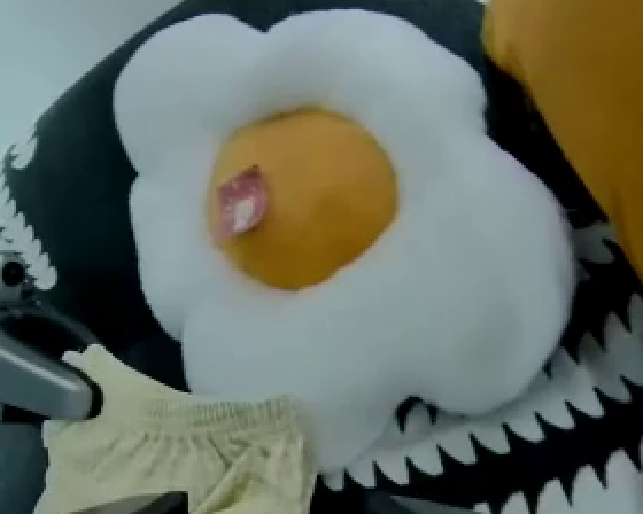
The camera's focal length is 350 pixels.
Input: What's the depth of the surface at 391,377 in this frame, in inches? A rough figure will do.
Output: 6 in
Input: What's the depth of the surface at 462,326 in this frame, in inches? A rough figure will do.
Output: 6 in
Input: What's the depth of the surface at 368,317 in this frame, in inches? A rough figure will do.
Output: 7 in
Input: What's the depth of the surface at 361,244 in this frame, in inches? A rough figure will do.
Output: 7 in
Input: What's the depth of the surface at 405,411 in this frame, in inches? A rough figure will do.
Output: 7 in
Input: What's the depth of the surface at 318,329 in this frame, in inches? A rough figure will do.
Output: 7 in
